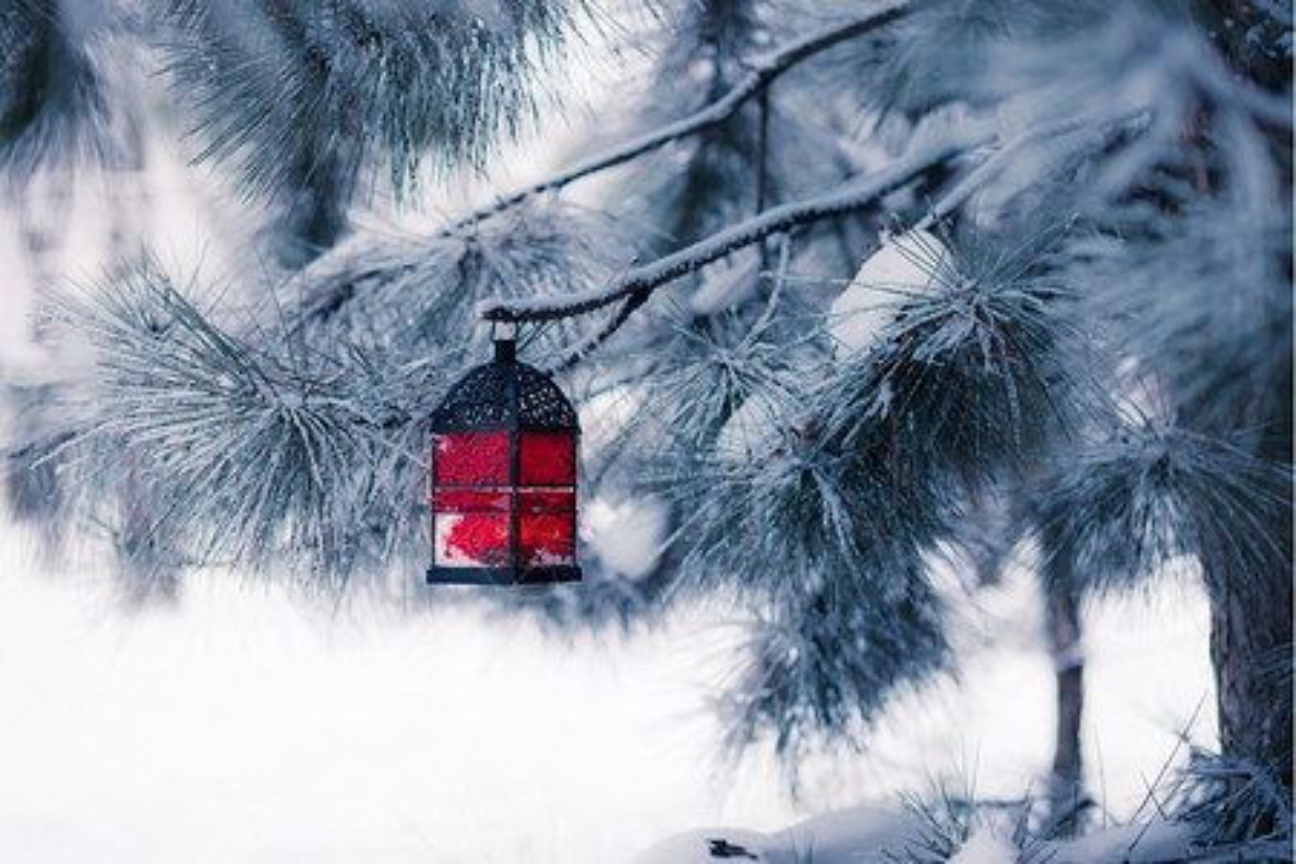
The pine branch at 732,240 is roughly 0.02 m across.
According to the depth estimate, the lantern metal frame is 1.47 m from the camera.
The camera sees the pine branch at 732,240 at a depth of 1.68 m.
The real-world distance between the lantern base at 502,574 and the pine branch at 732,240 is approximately 0.38 m.
